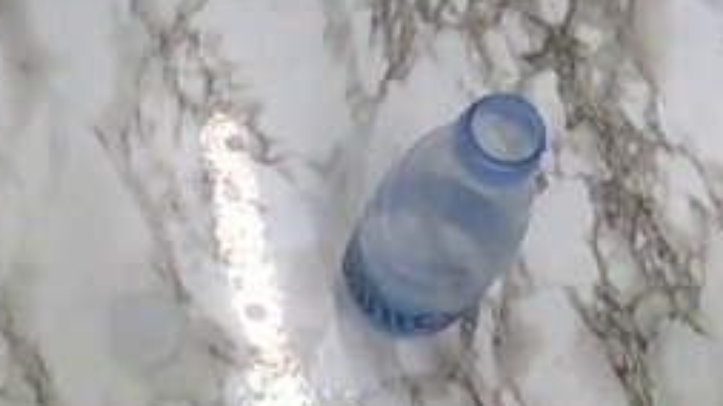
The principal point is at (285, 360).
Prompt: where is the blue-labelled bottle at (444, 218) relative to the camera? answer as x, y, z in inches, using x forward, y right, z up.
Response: [16.4, 2.3, 2.1]

